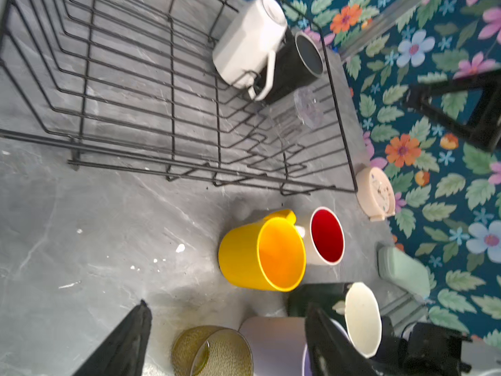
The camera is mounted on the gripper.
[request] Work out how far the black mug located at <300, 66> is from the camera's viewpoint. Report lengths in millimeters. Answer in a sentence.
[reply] Seen from the camera, the black mug located at <300, 66> lies at a depth of 380 millimeters.
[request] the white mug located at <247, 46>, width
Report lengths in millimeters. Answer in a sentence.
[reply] From the image, the width of the white mug located at <247, 46> is estimated at 86 millimeters.
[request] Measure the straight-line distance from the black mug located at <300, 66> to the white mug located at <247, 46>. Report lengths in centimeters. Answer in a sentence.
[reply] From the black mug located at <300, 66> to the white mug located at <247, 46> it is 9.6 centimeters.
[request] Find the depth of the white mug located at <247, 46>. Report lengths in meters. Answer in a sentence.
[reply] From the lens, the white mug located at <247, 46> is about 0.350 meters away.
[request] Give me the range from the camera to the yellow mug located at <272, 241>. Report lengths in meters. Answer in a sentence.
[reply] The camera is separated from the yellow mug located at <272, 241> by 0.334 meters.
